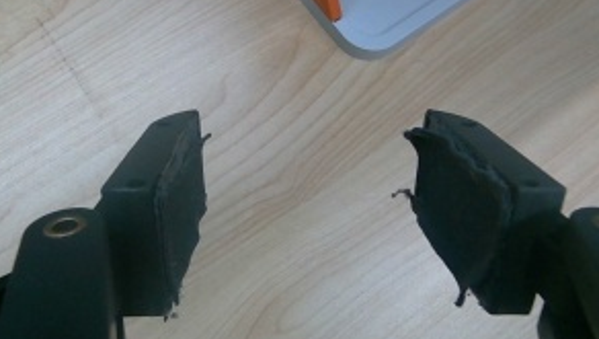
Which of the two, the spot at pixel <58, 89> or the spot at pixel <493, 23>, is further from the camera?

The spot at pixel <493, 23>.

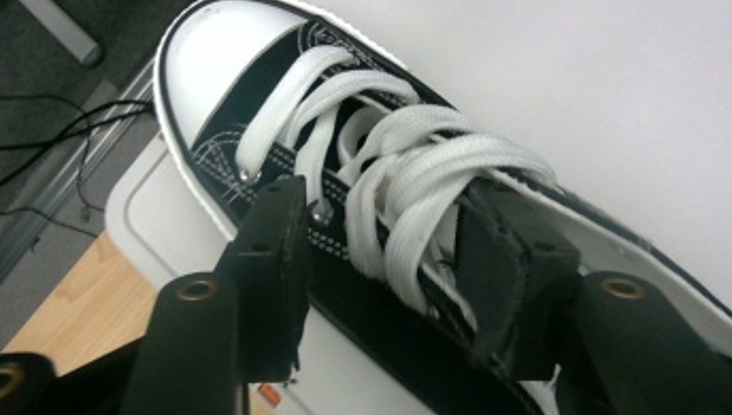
Which of the two, the spot at pixel <611, 337> or the spot at pixel <564, 75>, is further from the camera?

The spot at pixel <564, 75>.

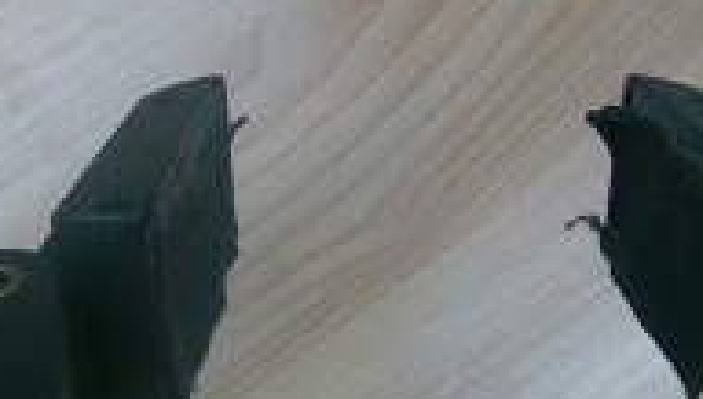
Which of the two, the spot at pixel <12, 115> or the spot at pixel <668, 265>, is further from the camera?

The spot at pixel <12, 115>.

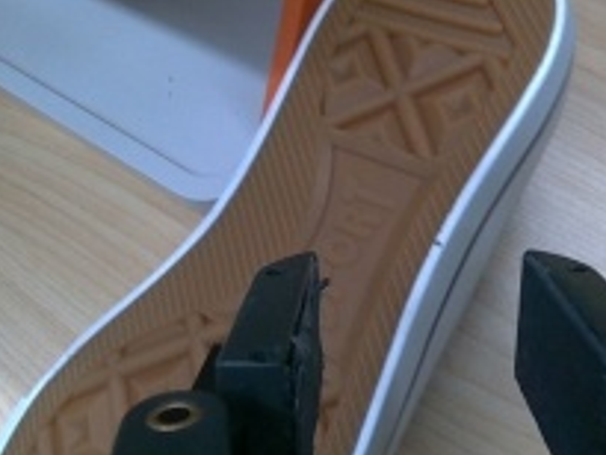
Which of the two, the spot at pixel <486, 7> or the spot at pixel <240, 48>, is further from the camera?

The spot at pixel <240, 48>.

